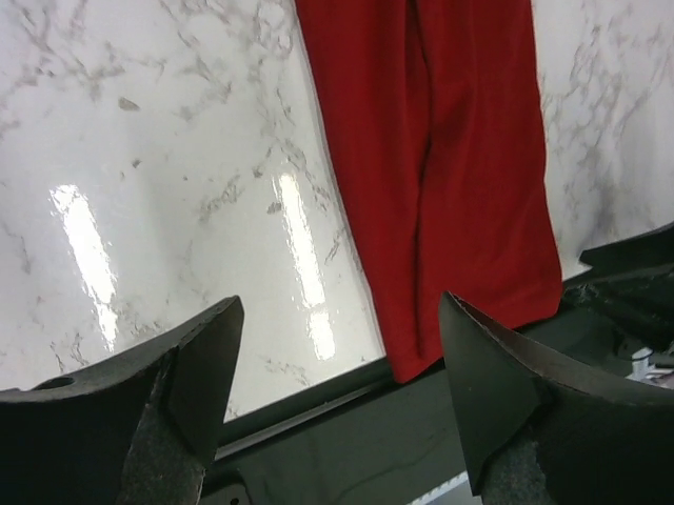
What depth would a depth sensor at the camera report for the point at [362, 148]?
approximately 28.7 cm

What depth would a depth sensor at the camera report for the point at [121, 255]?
approximately 24.6 cm

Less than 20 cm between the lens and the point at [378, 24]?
no

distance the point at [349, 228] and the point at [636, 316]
approximately 23.0 cm

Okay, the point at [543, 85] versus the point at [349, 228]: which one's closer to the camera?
the point at [349, 228]

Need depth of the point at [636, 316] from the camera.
approximately 31.2 cm

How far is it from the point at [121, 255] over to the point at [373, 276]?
approximately 16.6 cm

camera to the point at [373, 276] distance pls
approximately 30.4 cm

